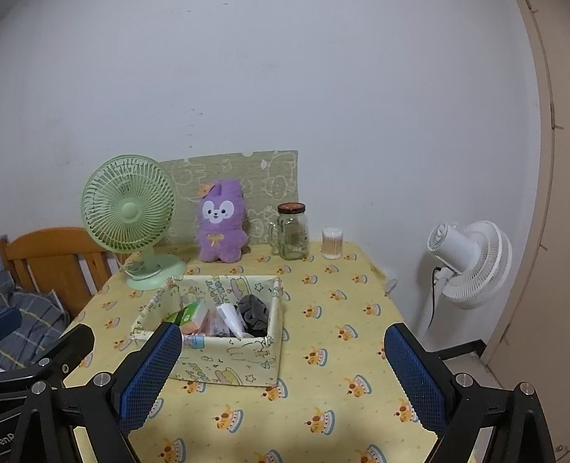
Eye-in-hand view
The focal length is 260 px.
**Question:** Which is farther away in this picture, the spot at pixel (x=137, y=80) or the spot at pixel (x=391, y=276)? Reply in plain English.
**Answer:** It would be the spot at pixel (x=391, y=276).

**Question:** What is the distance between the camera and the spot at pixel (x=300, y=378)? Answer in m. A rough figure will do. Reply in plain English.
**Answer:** It's about 0.32 m away.

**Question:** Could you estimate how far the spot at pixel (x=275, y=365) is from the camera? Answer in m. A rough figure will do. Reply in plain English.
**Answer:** Depth: 0.29 m.

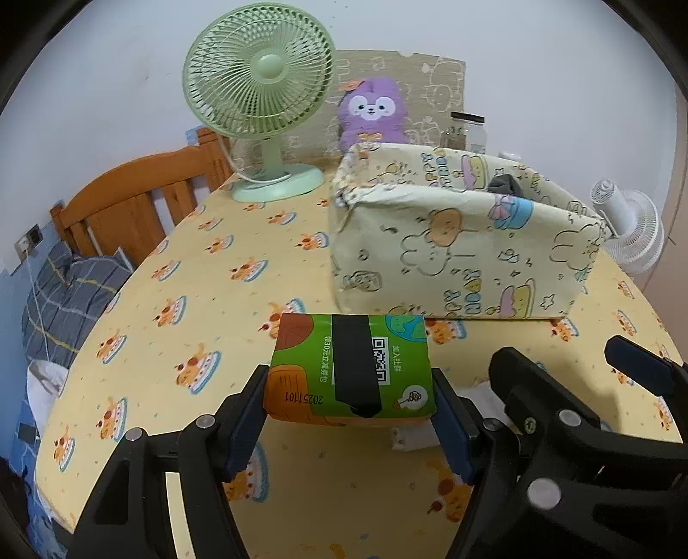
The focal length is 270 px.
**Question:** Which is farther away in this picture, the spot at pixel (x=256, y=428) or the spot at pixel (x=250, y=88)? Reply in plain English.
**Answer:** It would be the spot at pixel (x=250, y=88).

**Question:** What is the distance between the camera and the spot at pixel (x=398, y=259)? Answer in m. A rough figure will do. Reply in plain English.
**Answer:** It's about 0.15 m away.

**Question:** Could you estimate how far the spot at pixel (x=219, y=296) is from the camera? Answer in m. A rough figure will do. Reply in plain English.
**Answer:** Depth: 0.22 m.

